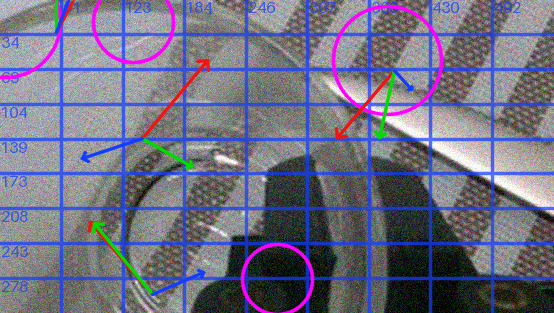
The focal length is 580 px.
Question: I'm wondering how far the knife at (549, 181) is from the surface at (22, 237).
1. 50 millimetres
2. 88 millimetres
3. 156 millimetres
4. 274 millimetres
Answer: 3

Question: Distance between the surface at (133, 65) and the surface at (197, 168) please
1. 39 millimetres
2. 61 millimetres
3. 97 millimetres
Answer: 1

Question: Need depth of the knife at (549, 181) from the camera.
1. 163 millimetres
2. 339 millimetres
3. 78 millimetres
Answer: 1

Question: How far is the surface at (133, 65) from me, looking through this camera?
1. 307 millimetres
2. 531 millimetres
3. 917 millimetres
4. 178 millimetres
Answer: 4

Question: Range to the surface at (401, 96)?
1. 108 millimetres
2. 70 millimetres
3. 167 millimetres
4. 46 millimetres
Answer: 3

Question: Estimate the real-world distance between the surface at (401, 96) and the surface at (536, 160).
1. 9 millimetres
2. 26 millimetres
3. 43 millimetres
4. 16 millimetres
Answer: 3

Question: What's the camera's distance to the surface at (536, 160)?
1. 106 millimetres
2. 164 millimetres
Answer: 2

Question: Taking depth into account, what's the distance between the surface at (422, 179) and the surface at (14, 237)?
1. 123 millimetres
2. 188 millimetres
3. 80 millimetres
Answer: 1

